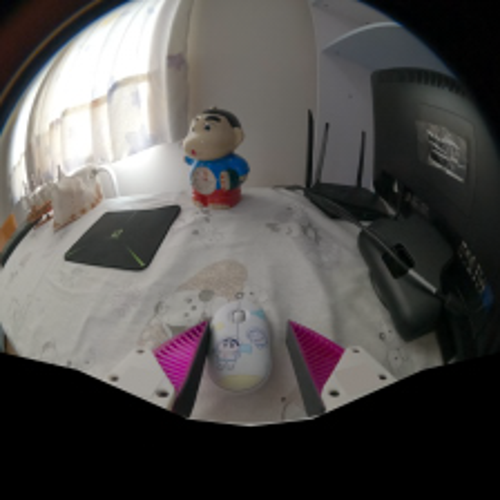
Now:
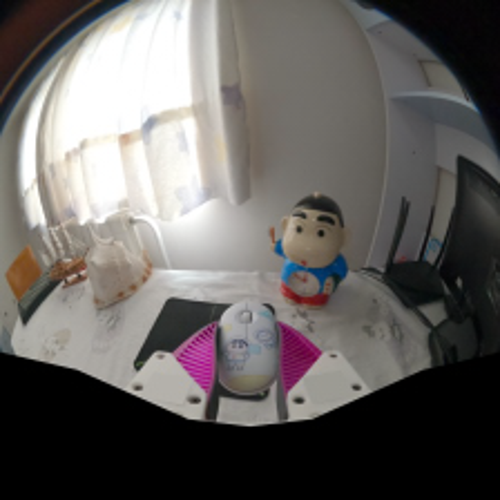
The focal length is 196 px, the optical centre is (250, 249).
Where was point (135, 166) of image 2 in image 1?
[100, 122]
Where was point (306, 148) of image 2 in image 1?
[238, 95]
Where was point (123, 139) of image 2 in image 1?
[94, 103]
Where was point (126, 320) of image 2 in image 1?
[71, 232]
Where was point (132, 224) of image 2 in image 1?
[95, 174]
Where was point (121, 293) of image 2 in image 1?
[73, 215]
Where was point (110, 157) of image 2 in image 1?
[83, 120]
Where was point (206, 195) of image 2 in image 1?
[153, 140]
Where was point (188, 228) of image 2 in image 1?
[138, 173]
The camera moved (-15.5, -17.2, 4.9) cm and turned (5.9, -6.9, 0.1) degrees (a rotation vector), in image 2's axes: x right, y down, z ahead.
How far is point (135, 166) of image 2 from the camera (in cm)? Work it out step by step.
Match in image 1: (100, 122)
Lens distortion: too large to triangulate
Estimated depth ≈ 50.4 cm
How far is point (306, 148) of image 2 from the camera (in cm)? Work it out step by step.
Match in image 1: (238, 95)
Lens distortion: too large to triangulate
Estimated depth ≈ 54.3 cm
